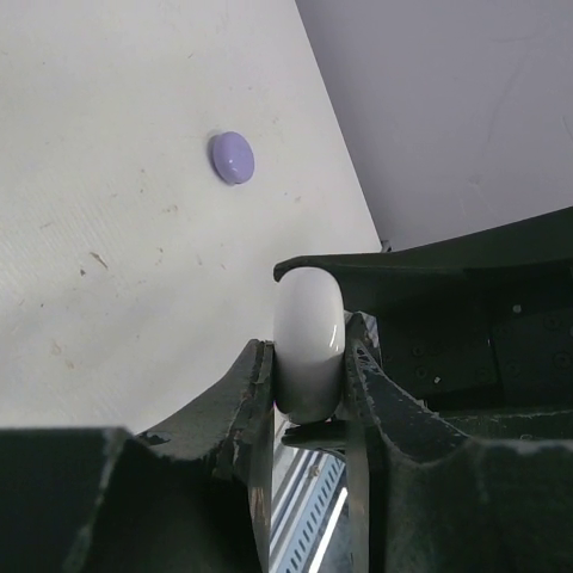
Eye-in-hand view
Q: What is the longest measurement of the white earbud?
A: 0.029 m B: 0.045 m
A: B
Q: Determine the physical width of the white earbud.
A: 0.019 m
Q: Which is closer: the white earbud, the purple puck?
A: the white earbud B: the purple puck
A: A
